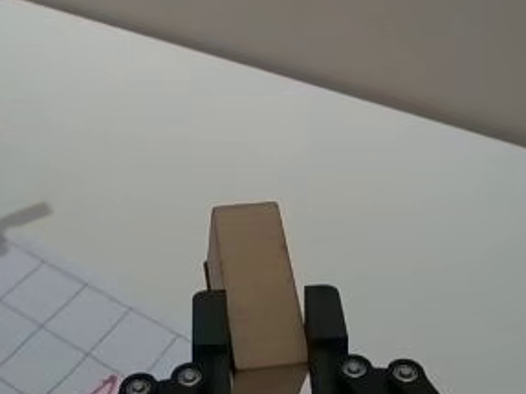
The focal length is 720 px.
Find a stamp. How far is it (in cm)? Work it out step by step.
Pixel: (255, 308)
Endpoints: (226, 313), (299, 297)
Apparent size = √((299 - 226)² + (313 - 297)²) = 75 px
Physical size ≈ 1.7 cm
Distance = focal length · physical size / apparent size = 720 · 1.7 / 75 = 16.3 cm
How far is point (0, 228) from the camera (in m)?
0.350
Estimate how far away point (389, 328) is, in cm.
31.6
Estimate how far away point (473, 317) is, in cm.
32.2
